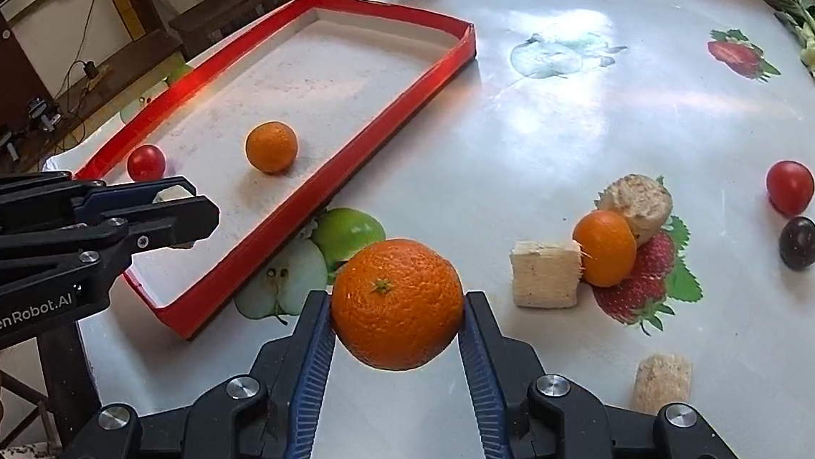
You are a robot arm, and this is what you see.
Suppose a light puff of air blows the red tomato at column 145, row 163 slightly toward the camera's right. Do the red tomato at column 145, row 163 and the green fruit at column 344, row 232 end up closer together or further apart?
Answer: Closer together
Is it false or true that the red tomato at column 145, row 163 lies on the side of the orange at column 396, row 299 opposite the right?
Answer: True
